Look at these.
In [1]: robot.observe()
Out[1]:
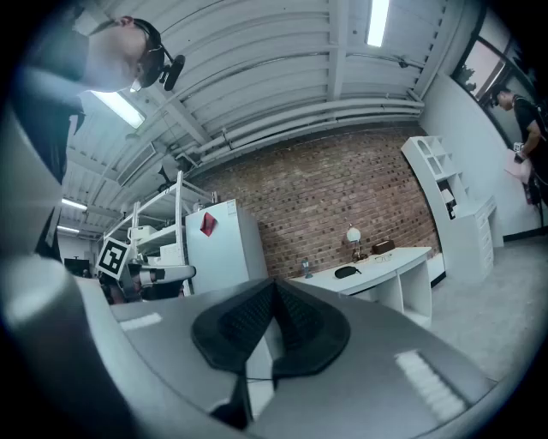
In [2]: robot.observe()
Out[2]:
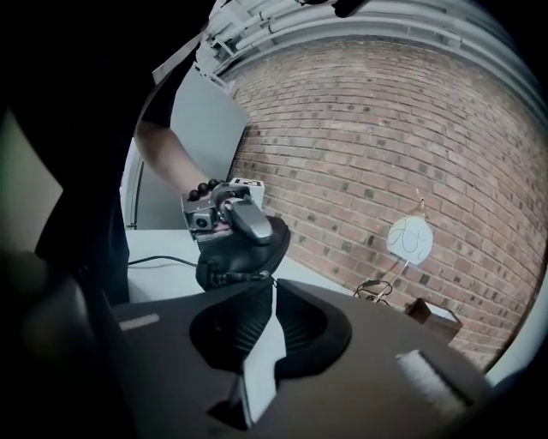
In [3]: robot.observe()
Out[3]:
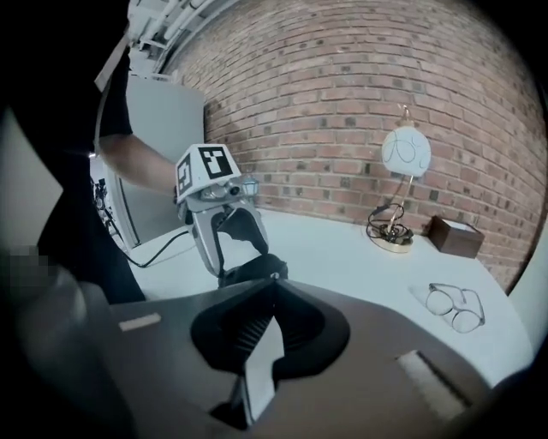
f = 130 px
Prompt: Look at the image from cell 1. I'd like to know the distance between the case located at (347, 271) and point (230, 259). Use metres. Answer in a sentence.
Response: The direct distance between the case located at (347, 271) and point (230, 259) works out to 0.87 metres.

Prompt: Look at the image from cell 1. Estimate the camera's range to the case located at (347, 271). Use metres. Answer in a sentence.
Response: The image puts the case located at (347, 271) at a depth of 0.88 metres.

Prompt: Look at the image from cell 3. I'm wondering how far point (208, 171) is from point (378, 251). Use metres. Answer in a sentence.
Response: Point (208, 171) lies at a distance from point (378, 251) of about 0.46 metres.

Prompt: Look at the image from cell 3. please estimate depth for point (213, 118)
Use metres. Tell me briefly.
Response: Looking through the camera, point (213, 118) is about 0.69 metres away.

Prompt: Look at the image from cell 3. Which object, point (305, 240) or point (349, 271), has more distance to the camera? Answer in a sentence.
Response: Comparing how far point (305, 240) and point (349, 271) are from the camera, the farther is point (305, 240).

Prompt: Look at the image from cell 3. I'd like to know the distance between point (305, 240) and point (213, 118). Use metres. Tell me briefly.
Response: The 3D distance between point (305, 240) and point (213, 118) comes to 0.93 metres.

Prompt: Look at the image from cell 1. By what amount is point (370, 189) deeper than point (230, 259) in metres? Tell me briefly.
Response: The extra depth of point (370, 189) over point (230, 259) is 0.51 metres.

